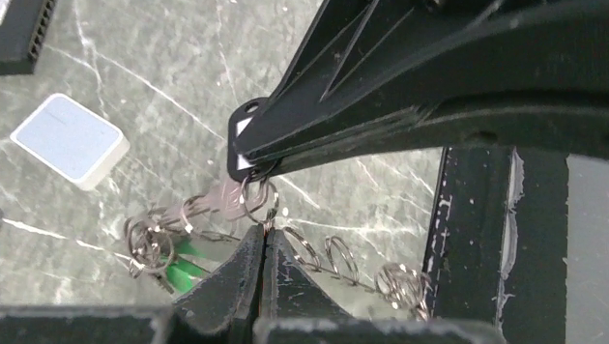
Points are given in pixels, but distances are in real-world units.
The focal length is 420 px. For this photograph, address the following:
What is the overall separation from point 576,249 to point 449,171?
0.129 m

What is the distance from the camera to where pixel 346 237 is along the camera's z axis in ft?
1.273

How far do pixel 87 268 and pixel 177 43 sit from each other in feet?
0.907

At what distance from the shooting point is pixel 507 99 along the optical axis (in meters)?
0.114

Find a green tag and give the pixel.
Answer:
(188, 272)

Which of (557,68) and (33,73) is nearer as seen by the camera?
(557,68)

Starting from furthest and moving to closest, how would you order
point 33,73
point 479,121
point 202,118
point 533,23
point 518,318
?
point 33,73
point 202,118
point 518,318
point 479,121
point 533,23

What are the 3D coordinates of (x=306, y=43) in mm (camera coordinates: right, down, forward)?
(1, -46, 151)

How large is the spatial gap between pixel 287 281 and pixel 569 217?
1.273 feet

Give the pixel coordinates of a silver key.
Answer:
(216, 200)

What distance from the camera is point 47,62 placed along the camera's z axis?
486 mm

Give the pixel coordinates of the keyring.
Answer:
(262, 206)

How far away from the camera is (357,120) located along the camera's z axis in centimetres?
12.9

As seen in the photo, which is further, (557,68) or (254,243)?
(254,243)

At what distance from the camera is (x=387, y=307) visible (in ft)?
1.169

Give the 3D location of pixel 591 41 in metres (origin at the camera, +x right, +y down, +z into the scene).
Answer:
(0.058, -0.027, 0.088)

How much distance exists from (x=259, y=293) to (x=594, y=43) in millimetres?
87

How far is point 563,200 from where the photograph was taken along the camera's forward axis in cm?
39.9

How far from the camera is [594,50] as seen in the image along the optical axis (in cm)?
8.9

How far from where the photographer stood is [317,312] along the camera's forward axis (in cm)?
7.6
